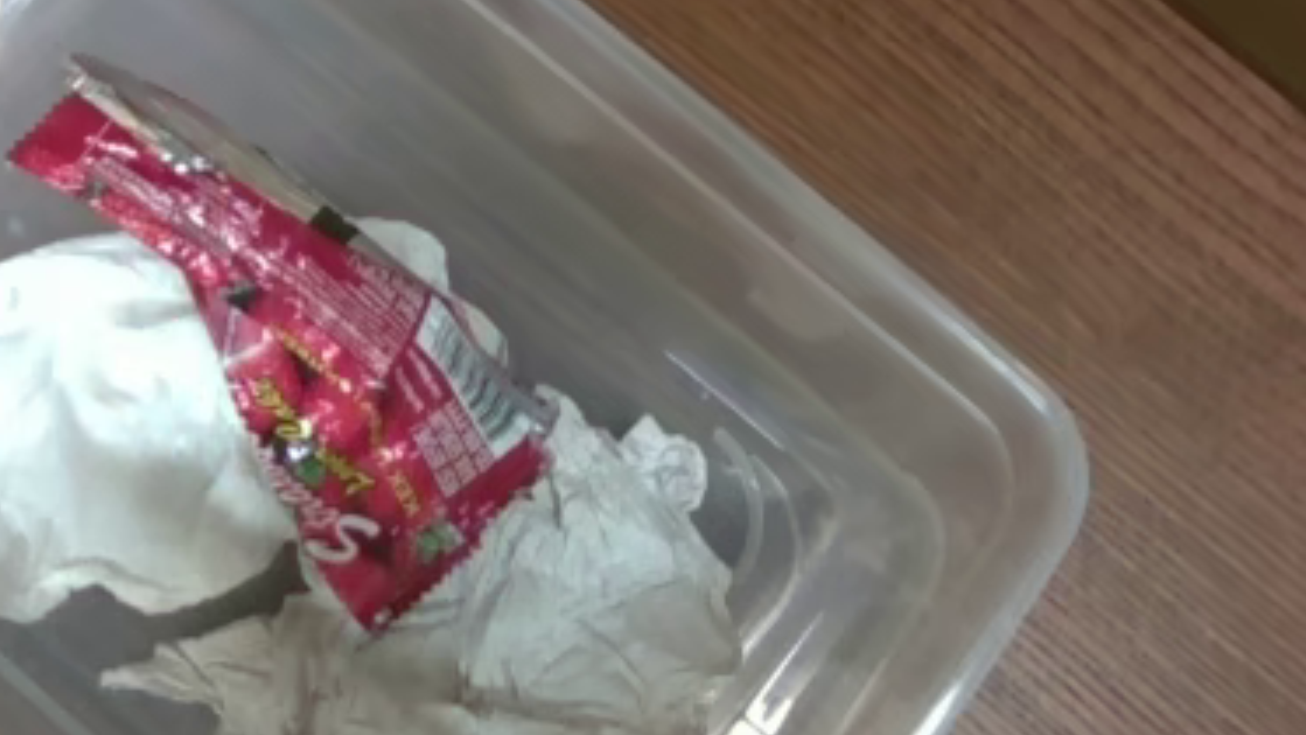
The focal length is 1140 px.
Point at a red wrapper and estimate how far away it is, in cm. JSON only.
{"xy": [393, 425], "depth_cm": 24.8}
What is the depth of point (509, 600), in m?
0.263
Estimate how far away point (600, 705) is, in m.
0.264
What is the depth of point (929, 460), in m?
0.275
